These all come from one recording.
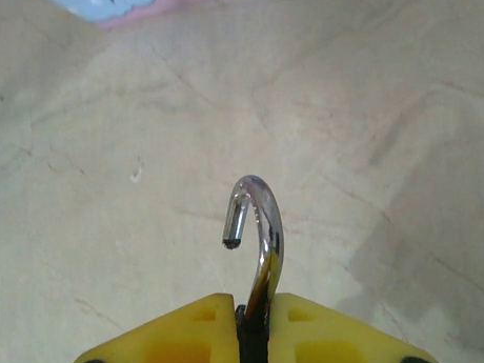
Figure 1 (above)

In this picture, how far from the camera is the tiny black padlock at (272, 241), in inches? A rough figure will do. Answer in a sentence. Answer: The camera is 3 in from the tiny black padlock at (272, 241).
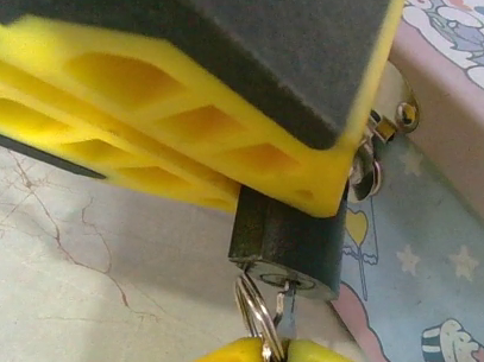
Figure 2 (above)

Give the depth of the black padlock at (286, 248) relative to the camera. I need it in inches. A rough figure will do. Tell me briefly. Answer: Approximately 3 in.
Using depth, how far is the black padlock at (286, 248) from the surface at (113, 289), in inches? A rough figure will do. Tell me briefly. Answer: Somewhere around 3 in.
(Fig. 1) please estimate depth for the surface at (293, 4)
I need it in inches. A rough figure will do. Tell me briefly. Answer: Its depth is about 7 in.
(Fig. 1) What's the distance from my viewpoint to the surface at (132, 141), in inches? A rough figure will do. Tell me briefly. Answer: Estimated at 8 in.
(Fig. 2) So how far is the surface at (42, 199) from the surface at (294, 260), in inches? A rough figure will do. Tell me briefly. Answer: I'd say 4 in.
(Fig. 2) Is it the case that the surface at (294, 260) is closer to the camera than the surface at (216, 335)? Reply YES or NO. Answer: YES.
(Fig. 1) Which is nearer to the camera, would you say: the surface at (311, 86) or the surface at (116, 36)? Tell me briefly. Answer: That would be the surface at (311, 86).
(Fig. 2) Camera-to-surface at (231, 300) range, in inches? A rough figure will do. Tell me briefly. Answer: Somewhere near 5 in.
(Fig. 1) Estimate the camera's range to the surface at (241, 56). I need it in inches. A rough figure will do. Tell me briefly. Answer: Roughly 7 in from the viewpoint.
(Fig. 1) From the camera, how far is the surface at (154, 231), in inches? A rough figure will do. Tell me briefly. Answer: Looks like 8 in.
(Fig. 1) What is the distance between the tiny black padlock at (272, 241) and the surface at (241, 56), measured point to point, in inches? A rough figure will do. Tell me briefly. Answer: 5 in or so.
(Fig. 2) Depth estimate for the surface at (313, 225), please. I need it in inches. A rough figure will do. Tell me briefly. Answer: The depth is 3 in.
